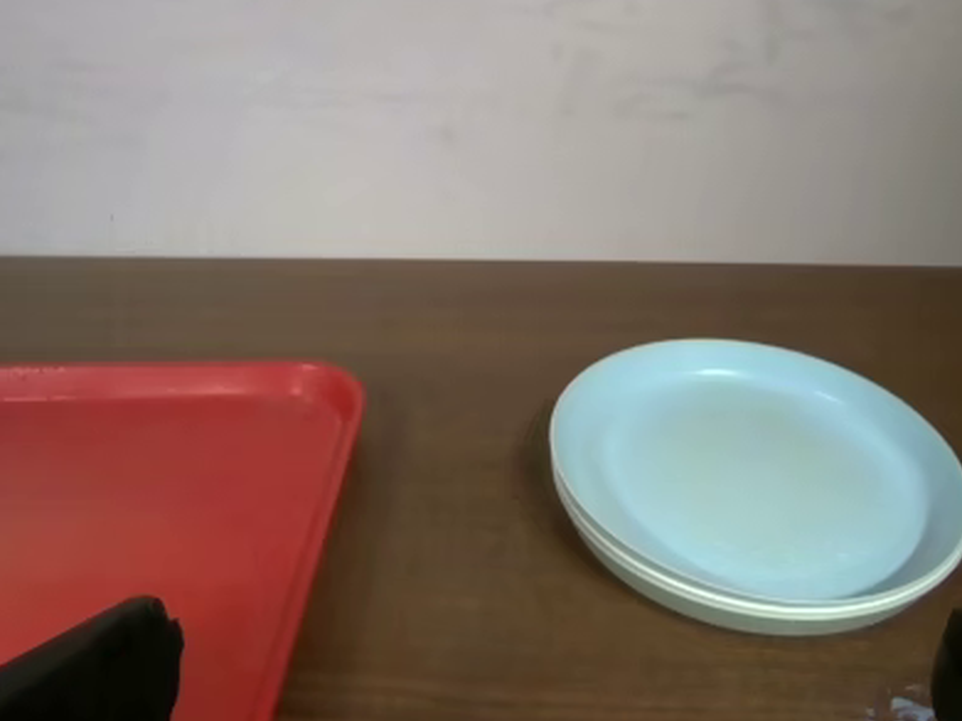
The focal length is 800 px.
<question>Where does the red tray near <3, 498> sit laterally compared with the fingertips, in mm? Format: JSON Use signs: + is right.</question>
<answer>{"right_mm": -261}</answer>
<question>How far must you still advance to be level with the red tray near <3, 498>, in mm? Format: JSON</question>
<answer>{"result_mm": 238}</answer>
